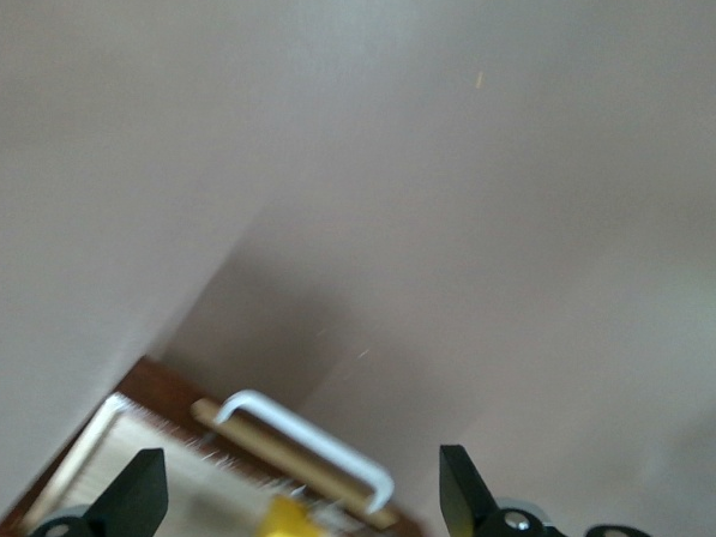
Determine whether the handle is positioned to the right of the gripper in the frame. Answer yes or no.
=> No
Tell me the distance from the camera to the handle. I need it in cm. Tell me briefly.
=> Roughly 38.3 cm from the viewpoint.
